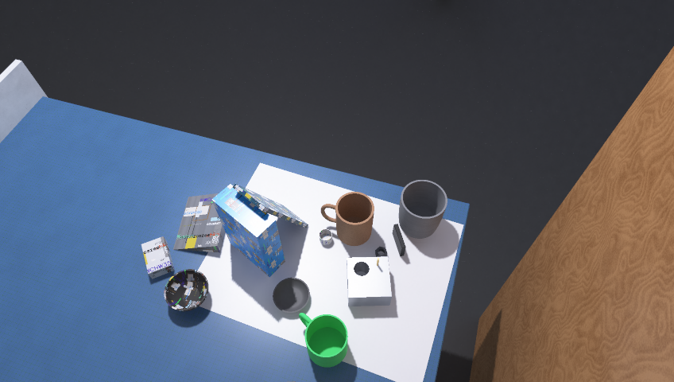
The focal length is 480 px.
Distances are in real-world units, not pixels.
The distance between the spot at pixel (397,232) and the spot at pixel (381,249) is 6 centimeters.
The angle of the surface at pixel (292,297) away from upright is 90°.
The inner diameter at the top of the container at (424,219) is 10 centimeters.
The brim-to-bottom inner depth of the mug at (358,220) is 10 centimeters.
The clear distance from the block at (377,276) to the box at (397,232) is 4 centimeters.
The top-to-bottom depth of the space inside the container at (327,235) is 2 centimeters.
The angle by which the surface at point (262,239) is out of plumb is 0°.
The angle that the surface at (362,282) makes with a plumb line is 90°.
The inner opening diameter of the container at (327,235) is 3 centimeters.
